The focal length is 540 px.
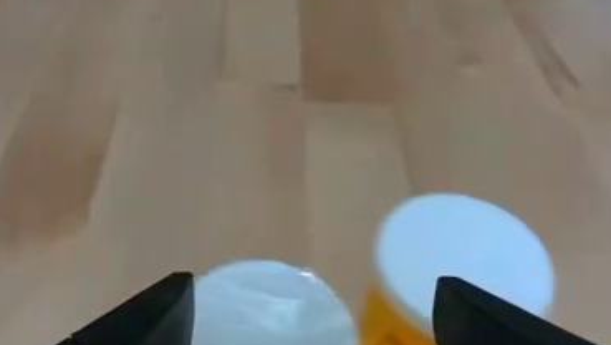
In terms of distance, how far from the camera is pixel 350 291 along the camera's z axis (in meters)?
0.20

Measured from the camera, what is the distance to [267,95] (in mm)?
285

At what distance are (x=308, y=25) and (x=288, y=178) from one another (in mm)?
132

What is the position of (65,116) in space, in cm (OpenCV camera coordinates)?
(-11.9, -2.7, 25.9)

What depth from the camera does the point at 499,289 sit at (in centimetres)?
13.0

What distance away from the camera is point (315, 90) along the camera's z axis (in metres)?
0.29

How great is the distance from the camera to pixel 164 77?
28.8 cm

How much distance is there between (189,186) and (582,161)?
7.37 inches

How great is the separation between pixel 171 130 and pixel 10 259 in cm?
9.5

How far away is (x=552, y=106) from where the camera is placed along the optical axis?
11.72 inches

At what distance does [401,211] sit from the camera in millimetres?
144

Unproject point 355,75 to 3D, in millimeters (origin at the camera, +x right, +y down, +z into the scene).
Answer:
(26, -53, 303)

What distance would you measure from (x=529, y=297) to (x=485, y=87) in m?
0.20

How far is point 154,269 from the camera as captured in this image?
201mm

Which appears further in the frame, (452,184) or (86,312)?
(452,184)

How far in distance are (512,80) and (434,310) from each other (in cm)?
23.8

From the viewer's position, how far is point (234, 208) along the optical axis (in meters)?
0.23

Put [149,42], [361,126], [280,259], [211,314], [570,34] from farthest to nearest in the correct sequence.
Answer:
[570,34] → [149,42] → [361,126] → [280,259] → [211,314]

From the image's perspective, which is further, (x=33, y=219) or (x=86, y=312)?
(x=33, y=219)

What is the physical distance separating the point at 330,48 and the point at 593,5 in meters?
0.20

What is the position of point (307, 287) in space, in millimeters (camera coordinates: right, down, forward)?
(0, 25, 114)

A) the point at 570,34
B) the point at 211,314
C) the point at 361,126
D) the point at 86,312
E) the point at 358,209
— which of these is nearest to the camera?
the point at 211,314
